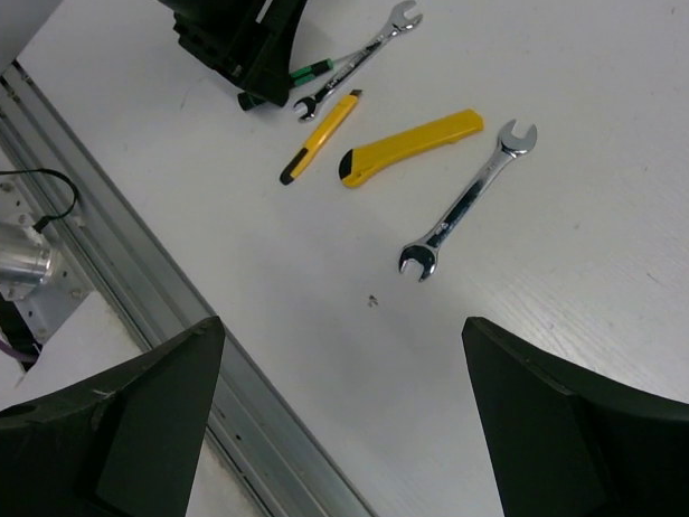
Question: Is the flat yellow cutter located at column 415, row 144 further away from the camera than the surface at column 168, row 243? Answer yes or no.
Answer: no

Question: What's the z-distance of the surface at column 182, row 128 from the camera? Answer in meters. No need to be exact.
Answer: 0.45 meters

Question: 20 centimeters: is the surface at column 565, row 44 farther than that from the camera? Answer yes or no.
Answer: yes

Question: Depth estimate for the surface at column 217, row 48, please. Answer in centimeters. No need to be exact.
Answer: 34 centimeters

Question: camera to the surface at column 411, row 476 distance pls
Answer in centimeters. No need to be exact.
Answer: 33 centimeters

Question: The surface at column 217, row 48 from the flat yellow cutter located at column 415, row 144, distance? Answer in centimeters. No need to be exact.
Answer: 17 centimeters

